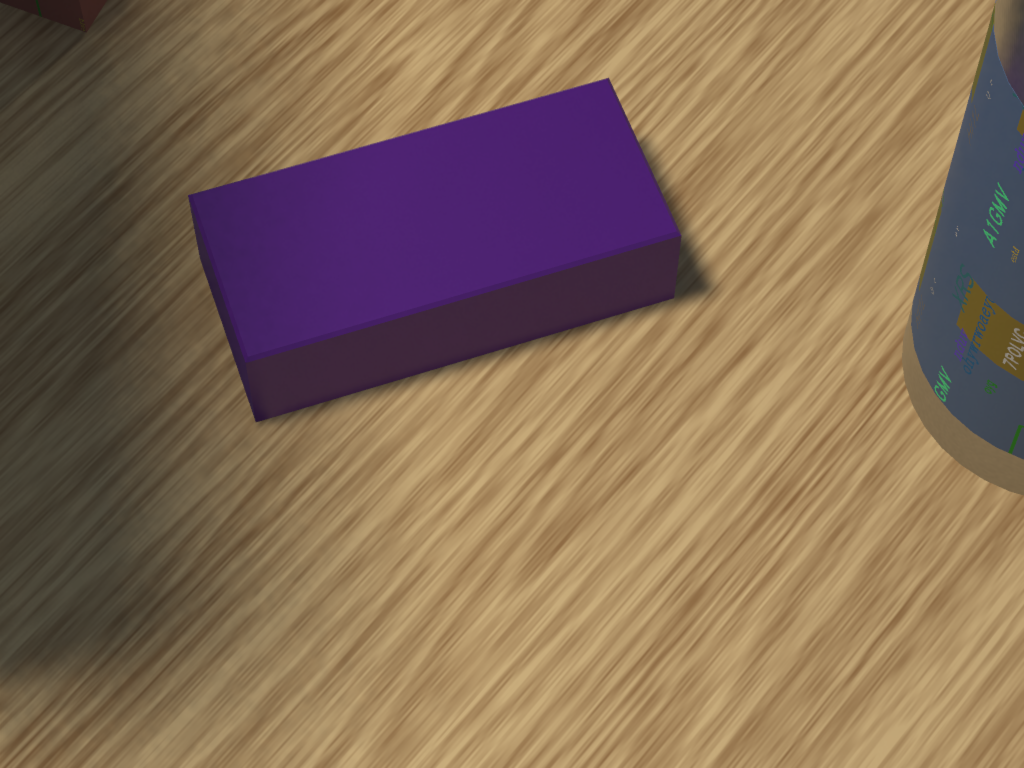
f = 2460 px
Prompt: What's the depth to the block seen at (435, 247) (inches)?
Response: 21.0 inches

Prompt: The block seen at (435, 247) is how far from point (485, 515) (inches)?
Response: 2.3 inches

Prompt: Give the depth of point (3, 407) relative to the camera. Answer in inches.
Response: 21.5 inches

Prompt: I'd like the distance from the camera to point (884, 282). Answer in inches.
Response: 22.2 inches

Prompt: Camera-to-point (189, 25) range (inches)?
Response: 23.6 inches

Prompt: What's the z-distance of point (355, 344) from the camera (inches)?
Response: 20.8 inches

